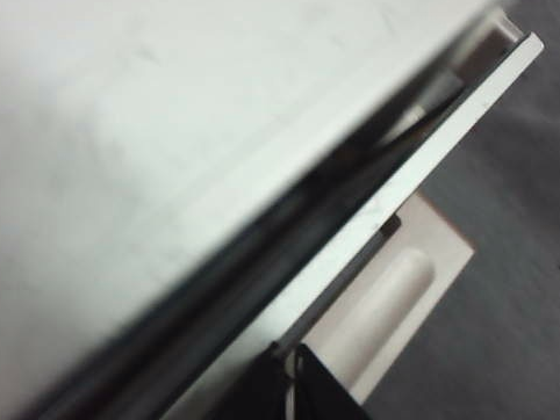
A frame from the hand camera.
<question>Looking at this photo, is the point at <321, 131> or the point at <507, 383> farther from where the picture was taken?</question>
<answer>The point at <507, 383></answer>
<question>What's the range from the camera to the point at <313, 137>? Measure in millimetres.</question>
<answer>About 132 mm</answer>
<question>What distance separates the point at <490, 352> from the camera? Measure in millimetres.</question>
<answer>About 343 mm</answer>
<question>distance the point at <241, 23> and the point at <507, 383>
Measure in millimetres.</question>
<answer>About 298 mm</answer>
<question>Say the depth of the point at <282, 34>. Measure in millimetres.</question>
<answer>About 144 mm</answer>
